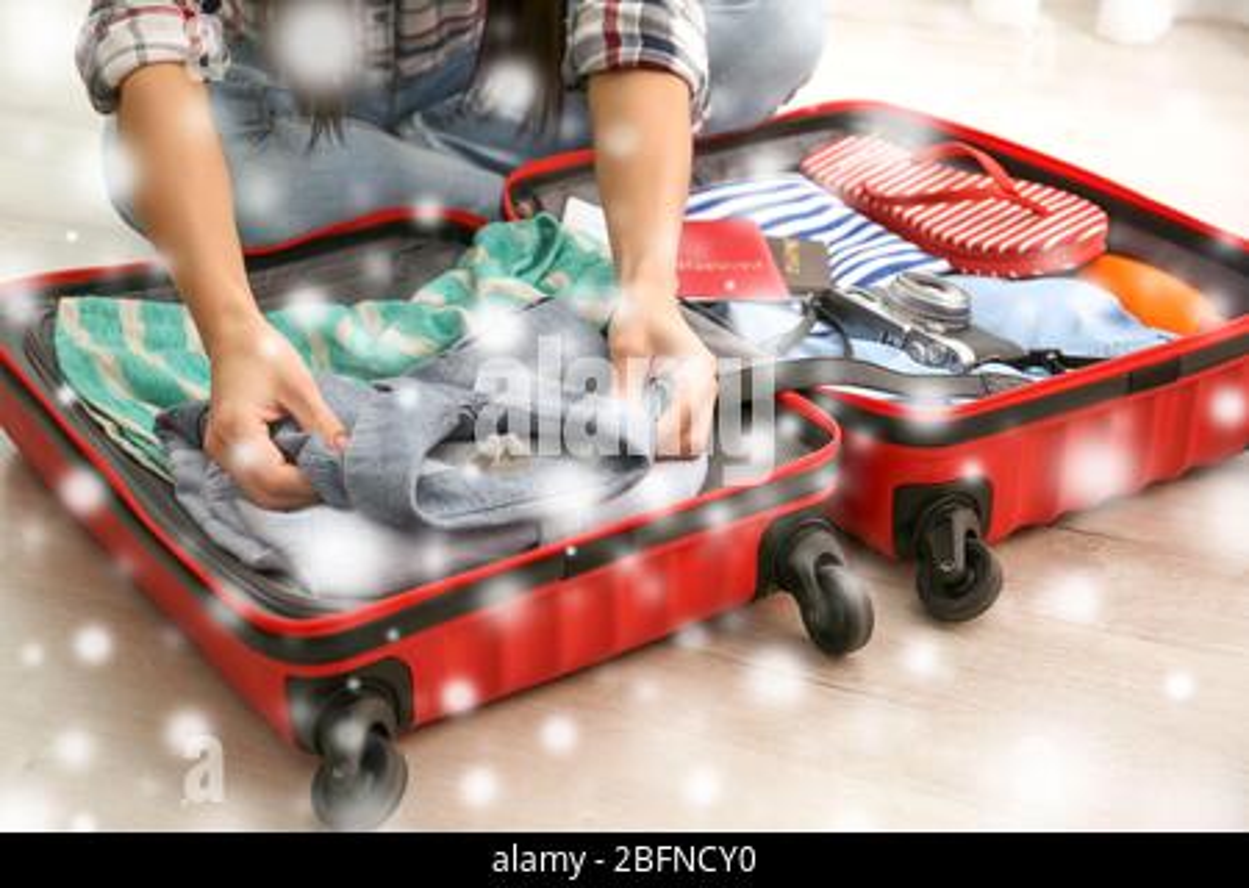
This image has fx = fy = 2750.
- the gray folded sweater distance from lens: 6 ft
